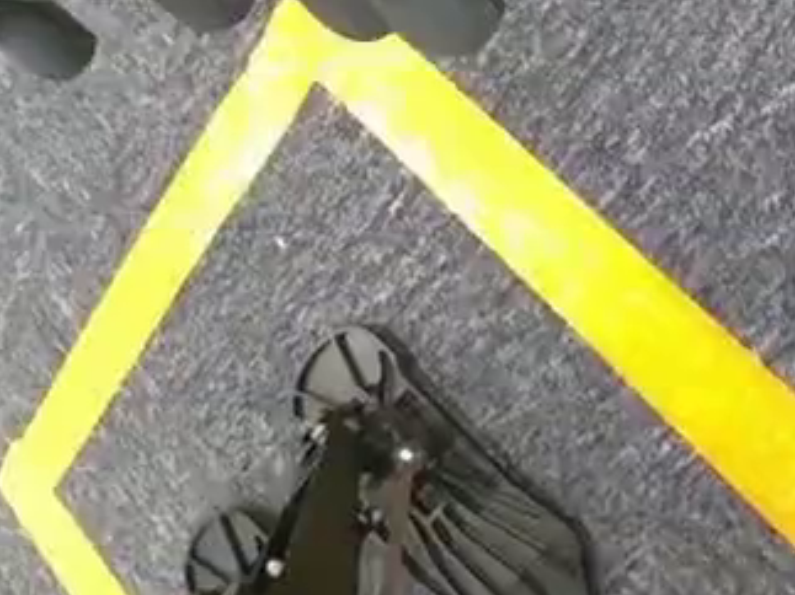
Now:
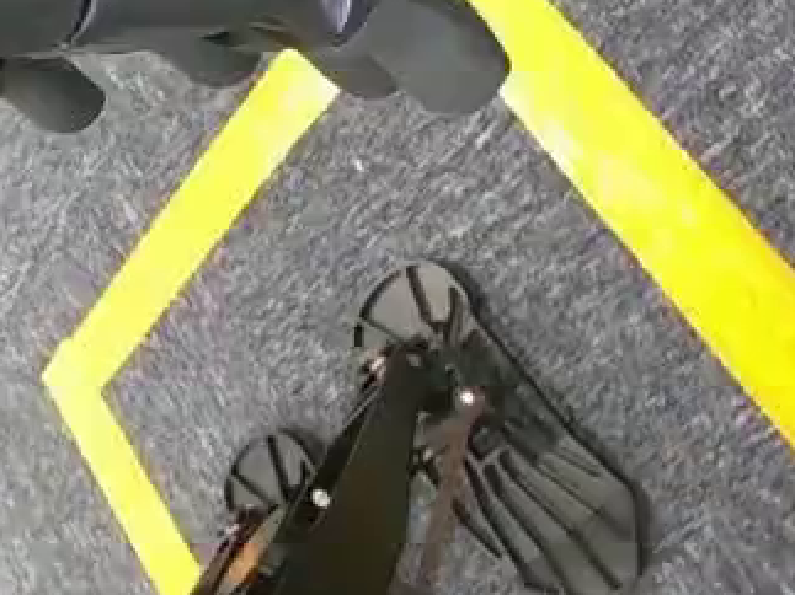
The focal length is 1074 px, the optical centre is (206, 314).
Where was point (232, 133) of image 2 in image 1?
[158, 223]
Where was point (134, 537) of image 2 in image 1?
out of view
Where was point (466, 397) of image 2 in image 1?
[404, 454]
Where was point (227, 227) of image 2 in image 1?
[163, 314]
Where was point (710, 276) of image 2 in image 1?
[618, 315]
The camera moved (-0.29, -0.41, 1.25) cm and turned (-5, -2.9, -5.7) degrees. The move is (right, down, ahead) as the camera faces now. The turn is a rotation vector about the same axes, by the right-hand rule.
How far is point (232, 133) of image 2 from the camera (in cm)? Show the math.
In image 1: (158, 223)
Lens distortion: small
With the camera's turn undone = (158, 223) rotated by (5, 2.9, 5.7) degrees = (226, 126)
Disparity in y = 126 - 133 = -7 px, too small to triangulate
Depth ≈ 41.9 cm
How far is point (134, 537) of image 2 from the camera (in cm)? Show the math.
In image 1: out of view, so can't triangulate
Depth ≈ 45.8 cm
